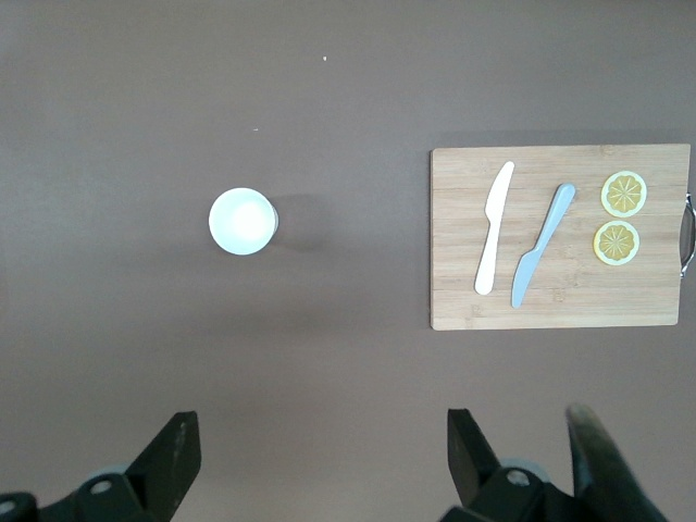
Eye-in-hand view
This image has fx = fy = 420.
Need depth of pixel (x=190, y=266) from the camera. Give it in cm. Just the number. 57.0
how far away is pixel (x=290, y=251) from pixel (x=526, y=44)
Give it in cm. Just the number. 40.5
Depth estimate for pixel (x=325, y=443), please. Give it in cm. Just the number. 59.5
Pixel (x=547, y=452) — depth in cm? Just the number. 59.2
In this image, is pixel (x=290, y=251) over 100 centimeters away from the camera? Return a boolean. False
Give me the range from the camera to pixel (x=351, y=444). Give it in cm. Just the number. 59.5
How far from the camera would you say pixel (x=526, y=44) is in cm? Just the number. 53.3
